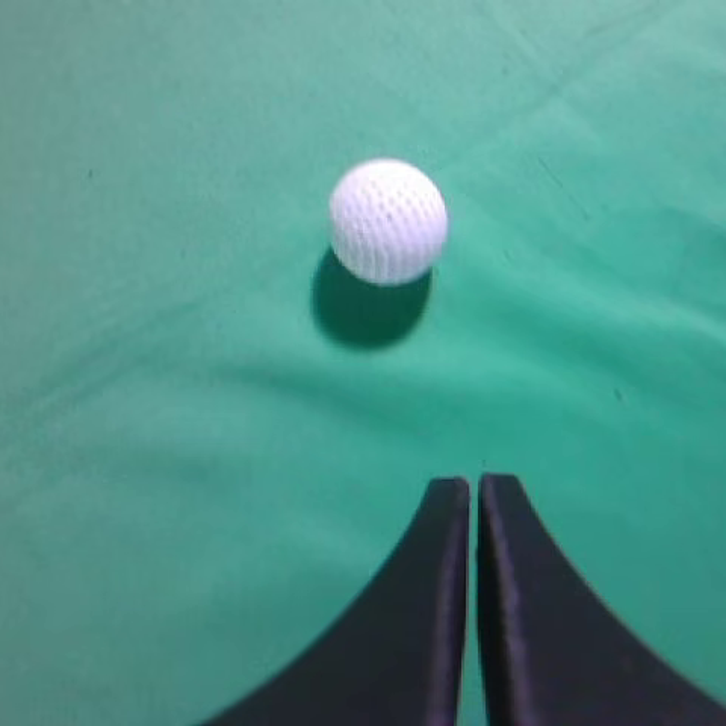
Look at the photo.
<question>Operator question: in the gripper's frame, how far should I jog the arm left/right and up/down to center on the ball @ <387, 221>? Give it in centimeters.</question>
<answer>left 2.7 centimeters, up 2.4 centimeters</answer>
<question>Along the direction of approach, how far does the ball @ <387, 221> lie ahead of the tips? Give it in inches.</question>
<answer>4.9 inches</answer>
